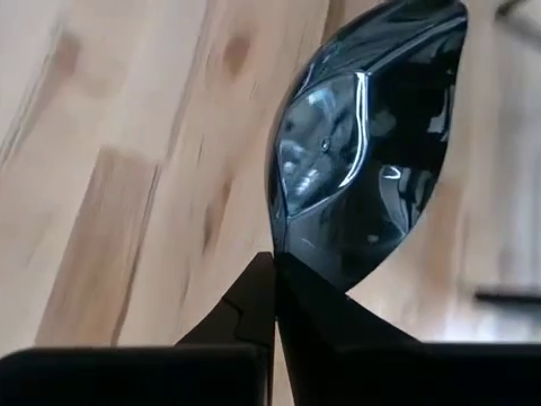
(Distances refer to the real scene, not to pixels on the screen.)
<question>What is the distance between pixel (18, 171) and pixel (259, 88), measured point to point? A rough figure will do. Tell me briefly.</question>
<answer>Somewhere around 7 in.</answer>
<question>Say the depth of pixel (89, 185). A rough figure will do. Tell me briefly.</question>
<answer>It's 8 in away.</answer>
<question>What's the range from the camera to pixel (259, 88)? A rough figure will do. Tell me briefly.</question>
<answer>It's roughly 11 in from the lens.</answer>
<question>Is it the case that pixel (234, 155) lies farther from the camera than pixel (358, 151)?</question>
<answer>yep</answer>
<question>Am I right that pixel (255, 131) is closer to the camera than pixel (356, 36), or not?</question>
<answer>nope</answer>
